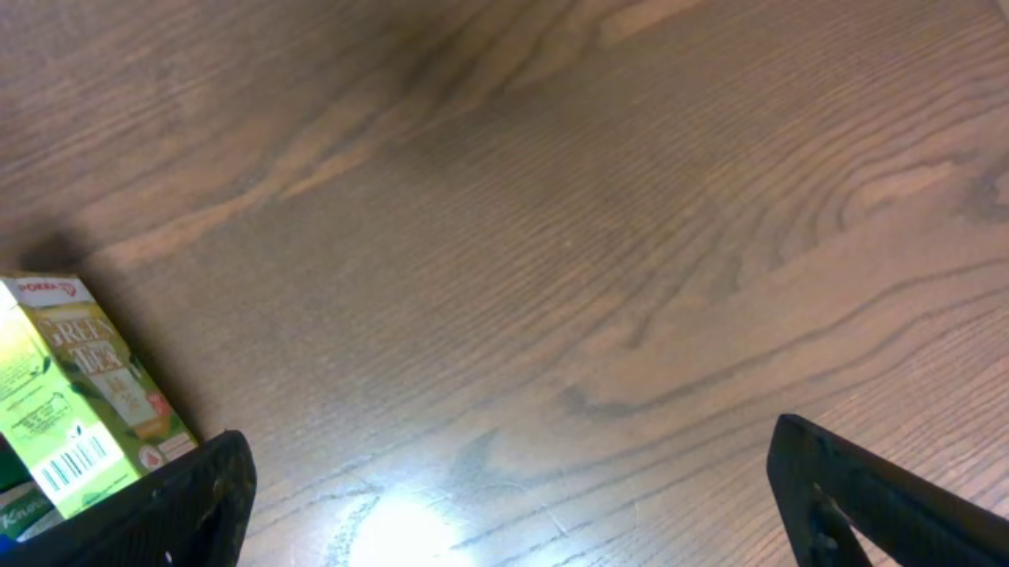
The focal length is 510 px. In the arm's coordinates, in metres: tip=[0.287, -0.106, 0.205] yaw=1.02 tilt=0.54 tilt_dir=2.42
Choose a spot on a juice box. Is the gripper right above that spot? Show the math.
Juice box: pixel (92, 427)
Spot straight below the gripper: (465, 375)
Error right in the picture ≈ -0.175 m
Error up in the picture ≈ -0.019 m
Picture right, in the arm's axes = (cos(yaw), sin(yaw)) = (cos(1.02), sin(1.02)) = (0.523, 0.852)
Picture up, in the arm's axes = (-sin(yaw), cos(yaw)) = (-0.852, 0.523)
Move = error right * picture right + error up * picture up = -0.175 * (0.523, 0.852) + (-0.019) * (-0.852, 0.523) = (-0.075, -0.159) m
Goal = tip + move = (0.287, -0.106) + (-0.075, -0.159) = (0.212, -0.265) m
Length of the move = sqrt((-0.075)^2 + (-0.159)^2) = 0.176 m
Lined up (within 0.02 m)? 0.176 >= 0.02, so no
